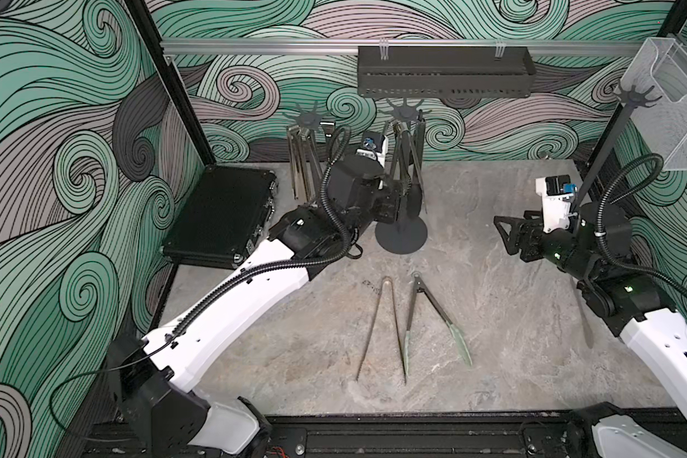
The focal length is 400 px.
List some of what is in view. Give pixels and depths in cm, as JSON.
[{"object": "steel tongs", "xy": [299, 135], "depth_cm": 73.3}, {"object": "black tipped tongs", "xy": [415, 193], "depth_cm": 86.5}, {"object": "aluminium rail", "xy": [171, 49], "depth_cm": 96.5}, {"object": "green tipped tongs", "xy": [417, 284], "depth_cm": 96.0}]
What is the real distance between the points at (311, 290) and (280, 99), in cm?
53.0
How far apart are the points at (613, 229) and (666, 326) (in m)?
0.130
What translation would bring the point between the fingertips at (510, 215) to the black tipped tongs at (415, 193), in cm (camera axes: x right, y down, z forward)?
-17.0, -4.2, 10.6
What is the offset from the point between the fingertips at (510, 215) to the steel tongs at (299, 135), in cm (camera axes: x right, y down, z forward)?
-39.2, -14.6, -2.7
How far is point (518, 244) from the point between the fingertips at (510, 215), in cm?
9.3
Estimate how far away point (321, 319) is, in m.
0.924
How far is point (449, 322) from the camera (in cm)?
90.0
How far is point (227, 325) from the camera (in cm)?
43.6
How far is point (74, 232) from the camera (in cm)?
74.0
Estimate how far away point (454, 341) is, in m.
0.884
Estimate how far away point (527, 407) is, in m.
0.802
